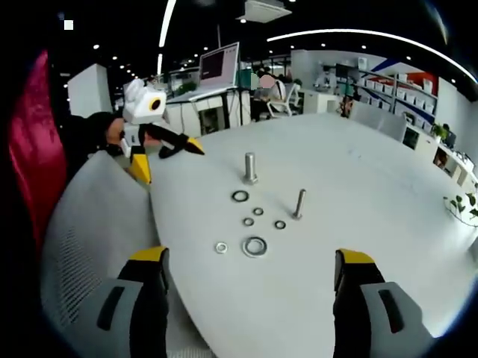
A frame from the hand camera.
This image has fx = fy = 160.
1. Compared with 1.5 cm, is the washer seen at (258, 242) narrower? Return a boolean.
false
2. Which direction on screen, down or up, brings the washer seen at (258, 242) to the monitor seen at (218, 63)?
up
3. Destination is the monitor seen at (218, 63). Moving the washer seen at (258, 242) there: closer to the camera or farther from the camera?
farther
